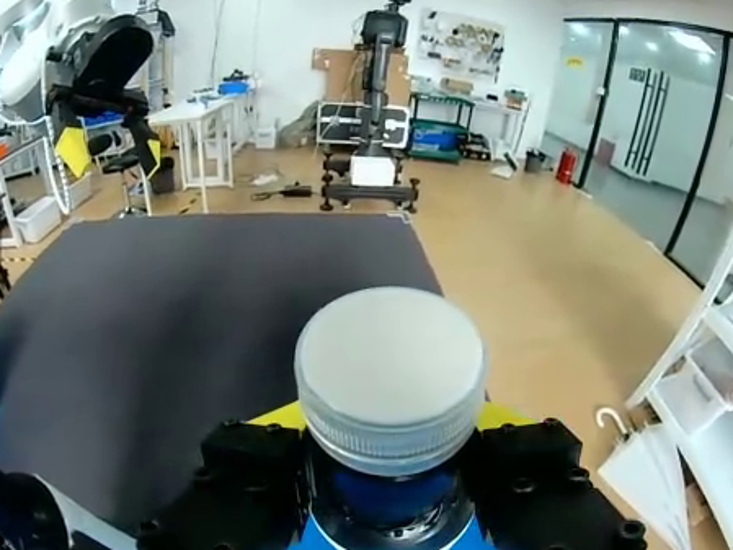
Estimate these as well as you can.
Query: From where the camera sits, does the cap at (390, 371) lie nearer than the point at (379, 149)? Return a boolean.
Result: True
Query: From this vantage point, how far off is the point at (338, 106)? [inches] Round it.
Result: 126 inches
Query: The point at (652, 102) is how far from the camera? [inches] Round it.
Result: 92 inches
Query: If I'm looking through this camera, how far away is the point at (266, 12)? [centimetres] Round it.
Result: 296 centimetres
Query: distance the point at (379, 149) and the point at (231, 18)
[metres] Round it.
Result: 2.69 metres
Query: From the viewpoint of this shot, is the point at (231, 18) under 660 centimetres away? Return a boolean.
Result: True
